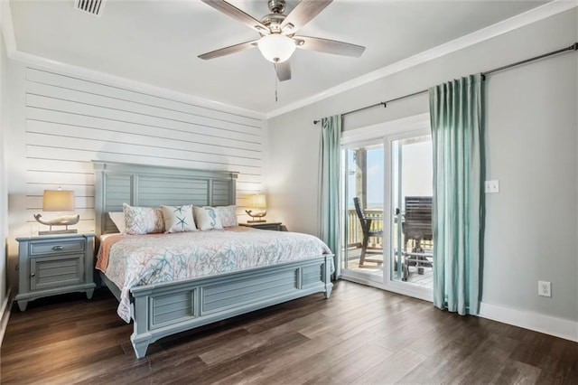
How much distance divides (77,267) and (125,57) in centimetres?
245

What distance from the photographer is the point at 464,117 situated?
3.04 meters

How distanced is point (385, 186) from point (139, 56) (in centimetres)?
333

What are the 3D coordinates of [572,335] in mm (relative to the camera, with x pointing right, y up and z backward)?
(2260, -1143, -2418)

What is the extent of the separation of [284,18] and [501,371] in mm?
3027

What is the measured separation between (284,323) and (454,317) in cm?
164

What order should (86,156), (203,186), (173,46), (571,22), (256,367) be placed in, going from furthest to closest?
(203,186) → (86,156) → (173,46) → (571,22) → (256,367)

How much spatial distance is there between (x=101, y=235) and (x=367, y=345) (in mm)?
3324

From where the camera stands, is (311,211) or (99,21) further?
(311,211)

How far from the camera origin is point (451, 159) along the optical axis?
3.10 metres

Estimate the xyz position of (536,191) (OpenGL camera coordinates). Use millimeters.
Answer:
(2157, 12, -2645)

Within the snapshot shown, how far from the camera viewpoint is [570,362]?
2.11 metres

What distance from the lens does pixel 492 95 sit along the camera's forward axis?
9.55 ft

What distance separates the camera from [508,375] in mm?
1977

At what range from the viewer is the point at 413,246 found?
3.70 meters

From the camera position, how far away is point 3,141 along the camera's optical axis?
2.81 meters

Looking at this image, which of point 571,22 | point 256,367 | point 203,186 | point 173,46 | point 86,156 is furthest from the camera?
point 203,186

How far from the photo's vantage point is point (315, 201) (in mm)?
4777

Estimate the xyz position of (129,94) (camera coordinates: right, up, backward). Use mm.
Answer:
(-2214, 1361, -4207)

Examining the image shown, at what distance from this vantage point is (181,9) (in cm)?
263

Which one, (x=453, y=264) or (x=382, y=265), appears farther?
(x=382, y=265)

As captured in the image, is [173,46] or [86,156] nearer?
[173,46]

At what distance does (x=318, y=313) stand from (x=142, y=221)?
2327 mm
